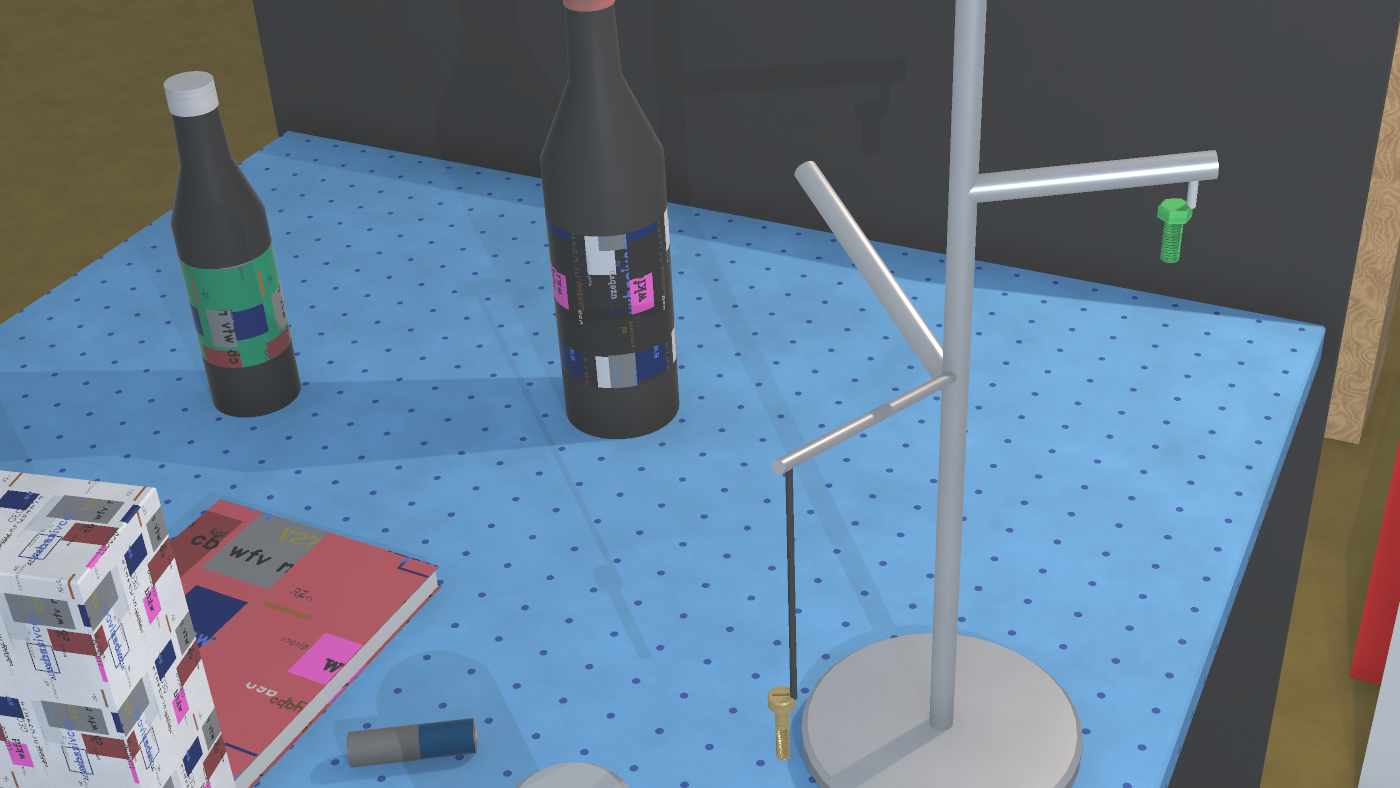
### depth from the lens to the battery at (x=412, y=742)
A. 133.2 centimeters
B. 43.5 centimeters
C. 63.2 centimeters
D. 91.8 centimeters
D

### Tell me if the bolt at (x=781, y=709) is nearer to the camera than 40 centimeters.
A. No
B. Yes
A

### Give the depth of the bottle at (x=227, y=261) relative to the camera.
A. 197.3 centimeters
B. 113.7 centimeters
B

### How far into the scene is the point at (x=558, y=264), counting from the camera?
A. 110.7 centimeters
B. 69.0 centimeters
A

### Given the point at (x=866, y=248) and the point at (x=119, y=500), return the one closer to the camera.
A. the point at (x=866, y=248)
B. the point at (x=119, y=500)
B

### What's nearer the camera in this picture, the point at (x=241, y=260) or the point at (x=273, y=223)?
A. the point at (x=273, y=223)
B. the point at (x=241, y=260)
B

